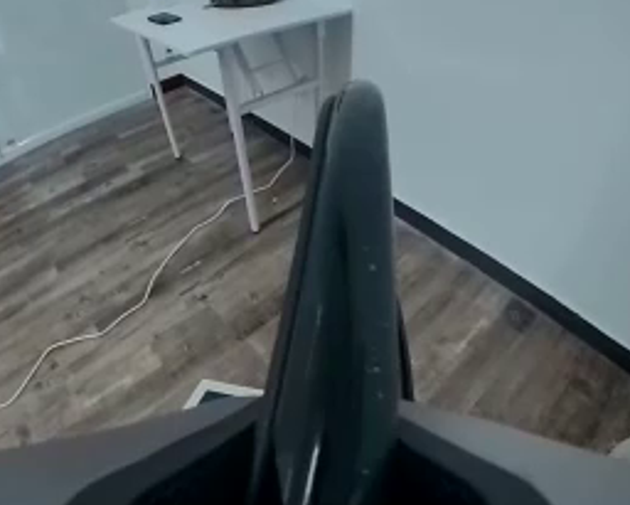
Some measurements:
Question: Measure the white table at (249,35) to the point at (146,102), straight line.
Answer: 1.78 metres.

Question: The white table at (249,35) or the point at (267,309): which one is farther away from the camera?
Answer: The point at (267,309).

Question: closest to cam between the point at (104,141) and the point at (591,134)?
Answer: The point at (591,134).

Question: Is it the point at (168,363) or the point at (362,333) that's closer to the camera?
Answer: The point at (362,333).

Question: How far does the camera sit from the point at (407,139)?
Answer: 1.26 metres.

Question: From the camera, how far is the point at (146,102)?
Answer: 2.36 metres.

